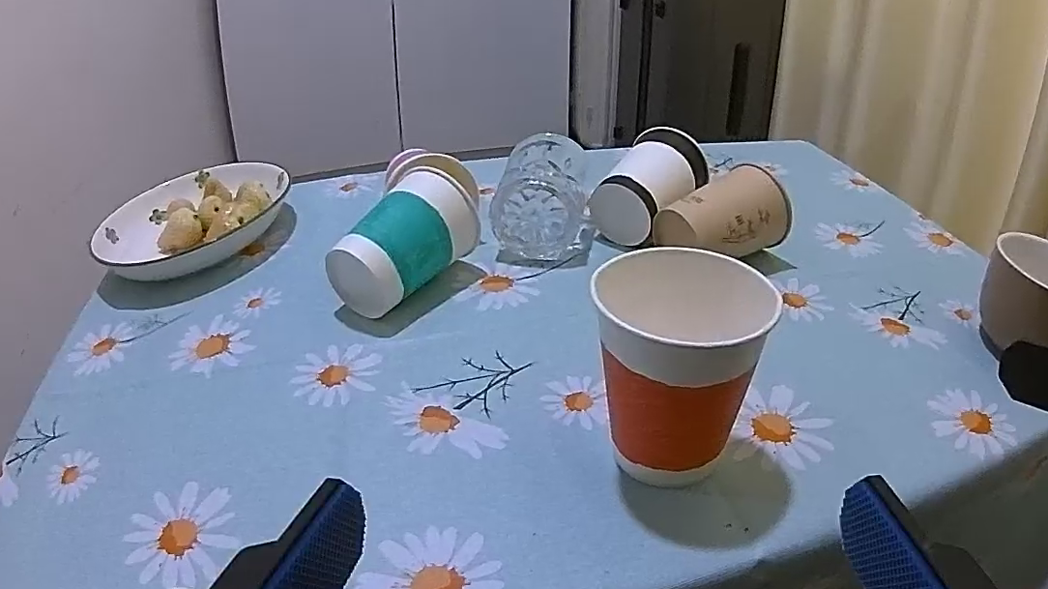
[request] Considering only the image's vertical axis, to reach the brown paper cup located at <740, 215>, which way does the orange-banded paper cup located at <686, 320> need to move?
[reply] Up
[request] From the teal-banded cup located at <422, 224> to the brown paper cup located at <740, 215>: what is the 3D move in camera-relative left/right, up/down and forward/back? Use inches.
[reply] Right: 8.3 inches; up: 0.5 inches; forward: 1.7 inches
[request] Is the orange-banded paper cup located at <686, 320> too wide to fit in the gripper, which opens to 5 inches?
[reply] Nope
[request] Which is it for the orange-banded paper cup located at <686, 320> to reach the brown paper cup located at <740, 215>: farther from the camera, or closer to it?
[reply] Farther
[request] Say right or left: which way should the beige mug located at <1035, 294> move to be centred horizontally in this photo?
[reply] Left
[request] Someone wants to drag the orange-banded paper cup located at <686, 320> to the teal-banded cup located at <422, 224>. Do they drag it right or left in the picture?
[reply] Left
